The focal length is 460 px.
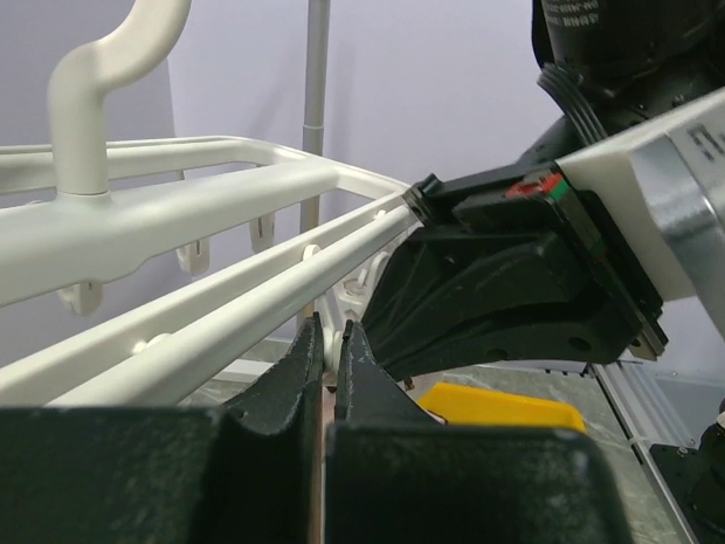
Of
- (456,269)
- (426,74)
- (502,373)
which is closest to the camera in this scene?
(456,269)

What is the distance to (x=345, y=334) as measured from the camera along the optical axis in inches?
5.03

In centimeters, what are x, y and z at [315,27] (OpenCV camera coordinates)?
(-4.5, -23.1, 43.1)

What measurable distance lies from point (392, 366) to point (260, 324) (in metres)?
0.086

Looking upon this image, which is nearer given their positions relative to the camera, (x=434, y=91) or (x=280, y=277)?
(x=280, y=277)

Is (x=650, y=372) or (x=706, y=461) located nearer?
(x=706, y=461)

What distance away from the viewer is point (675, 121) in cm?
10.5

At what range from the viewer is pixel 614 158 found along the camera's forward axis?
0.121 m

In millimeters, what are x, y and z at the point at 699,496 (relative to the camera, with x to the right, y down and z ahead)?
(405, 270, 546)

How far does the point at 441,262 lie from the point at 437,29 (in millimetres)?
500

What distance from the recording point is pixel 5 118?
0.397 metres

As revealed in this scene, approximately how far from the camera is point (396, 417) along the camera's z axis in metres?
0.075

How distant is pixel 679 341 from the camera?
77.6 centimetres

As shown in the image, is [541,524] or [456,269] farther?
[456,269]

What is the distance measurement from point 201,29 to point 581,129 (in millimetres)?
592

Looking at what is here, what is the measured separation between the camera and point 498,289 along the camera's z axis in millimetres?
153

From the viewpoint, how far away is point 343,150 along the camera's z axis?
26.35 inches

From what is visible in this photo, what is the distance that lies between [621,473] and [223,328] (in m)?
0.670

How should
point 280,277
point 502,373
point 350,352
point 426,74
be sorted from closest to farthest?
point 350,352
point 280,277
point 426,74
point 502,373

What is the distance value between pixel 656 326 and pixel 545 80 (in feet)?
0.343

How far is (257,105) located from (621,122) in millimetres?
564

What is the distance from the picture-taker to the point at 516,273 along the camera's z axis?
5.65 inches

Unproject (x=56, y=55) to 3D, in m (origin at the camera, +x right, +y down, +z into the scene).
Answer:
(-0.301, -0.213, 0.444)
